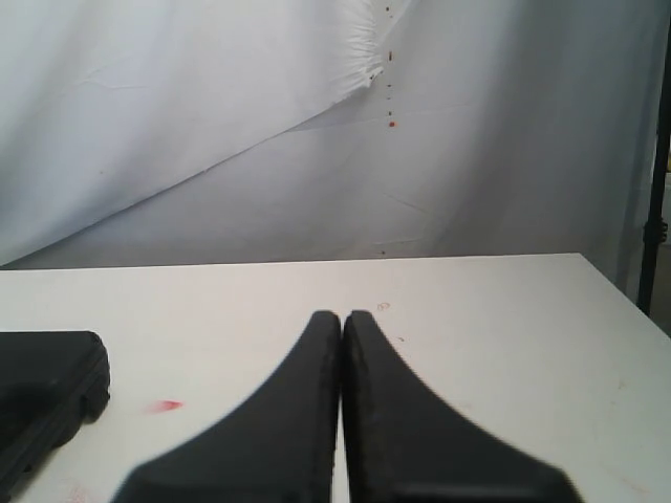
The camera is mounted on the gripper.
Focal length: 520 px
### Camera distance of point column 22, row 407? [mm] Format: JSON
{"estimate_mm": 391}

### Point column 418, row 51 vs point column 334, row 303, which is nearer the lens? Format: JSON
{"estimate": "point column 334, row 303"}

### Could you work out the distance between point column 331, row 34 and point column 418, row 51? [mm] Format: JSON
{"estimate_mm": 145}

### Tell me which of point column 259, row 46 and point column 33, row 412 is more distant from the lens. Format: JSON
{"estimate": "point column 259, row 46"}

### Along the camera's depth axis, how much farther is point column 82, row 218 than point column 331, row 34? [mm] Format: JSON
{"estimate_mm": 124}

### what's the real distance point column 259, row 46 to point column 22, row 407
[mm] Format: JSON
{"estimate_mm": 623}

